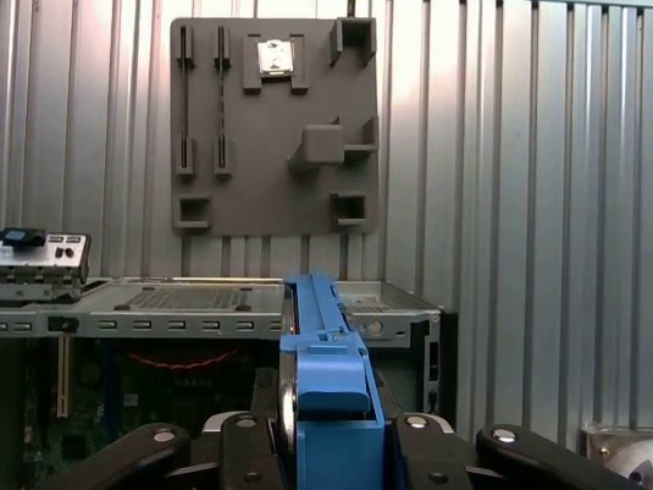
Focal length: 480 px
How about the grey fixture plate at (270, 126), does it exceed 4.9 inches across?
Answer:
yes
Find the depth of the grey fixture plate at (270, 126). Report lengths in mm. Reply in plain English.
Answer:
The distance between the lens and the grey fixture plate at (270, 126) is 482 millimetres.
